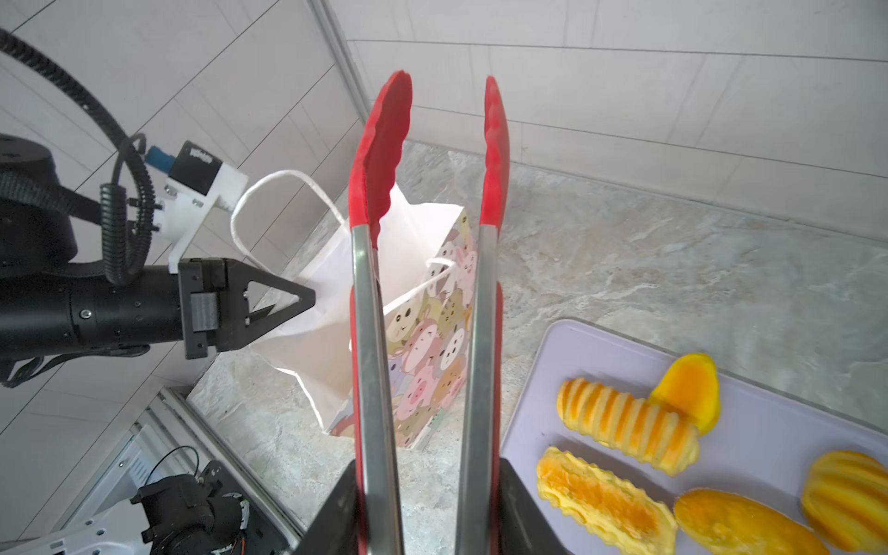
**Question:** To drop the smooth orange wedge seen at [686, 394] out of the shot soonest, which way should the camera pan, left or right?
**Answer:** Left

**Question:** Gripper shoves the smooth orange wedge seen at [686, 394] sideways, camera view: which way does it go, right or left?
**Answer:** Right

